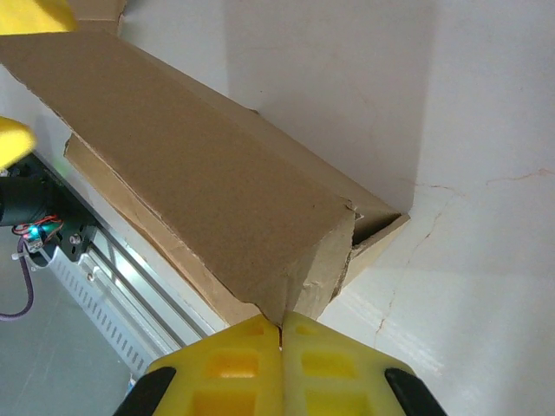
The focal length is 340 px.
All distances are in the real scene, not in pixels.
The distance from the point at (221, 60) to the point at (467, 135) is 22cm.
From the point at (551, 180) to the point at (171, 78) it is 22cm.
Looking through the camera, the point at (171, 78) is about 14cm away.
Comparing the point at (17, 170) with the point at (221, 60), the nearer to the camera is the point at (221, 60).
